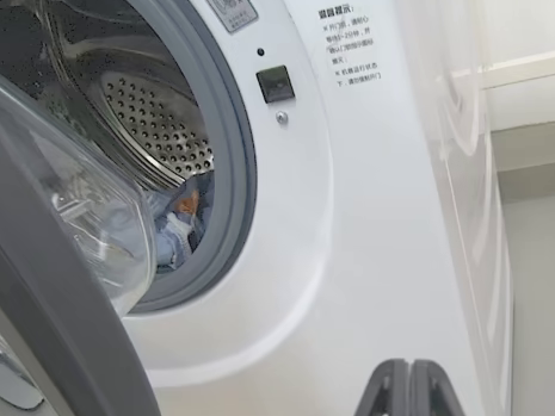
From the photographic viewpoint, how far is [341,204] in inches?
15.74

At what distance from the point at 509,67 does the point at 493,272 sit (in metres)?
0.65

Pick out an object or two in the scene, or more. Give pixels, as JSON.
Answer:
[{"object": "clothes", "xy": [185, 211]}]

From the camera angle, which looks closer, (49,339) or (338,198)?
(49,339)

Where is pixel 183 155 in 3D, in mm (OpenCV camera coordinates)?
(-75, -42, 522)

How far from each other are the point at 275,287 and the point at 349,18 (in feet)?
0.71

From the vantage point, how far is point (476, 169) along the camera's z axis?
1.804 ft

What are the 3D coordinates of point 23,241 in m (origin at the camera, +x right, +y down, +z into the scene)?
(-0.083, 0.012, 0.213)

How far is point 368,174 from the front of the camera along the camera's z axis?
1.257 feet

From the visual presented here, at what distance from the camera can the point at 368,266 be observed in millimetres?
413

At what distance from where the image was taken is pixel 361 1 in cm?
34.0

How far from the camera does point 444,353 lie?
1.377ft

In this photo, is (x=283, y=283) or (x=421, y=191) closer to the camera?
(x=421, y=191)

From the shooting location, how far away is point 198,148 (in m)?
0.51

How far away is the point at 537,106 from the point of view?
1.12 meters

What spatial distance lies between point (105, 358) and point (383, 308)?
0.766 feet

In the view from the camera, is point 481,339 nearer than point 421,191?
No
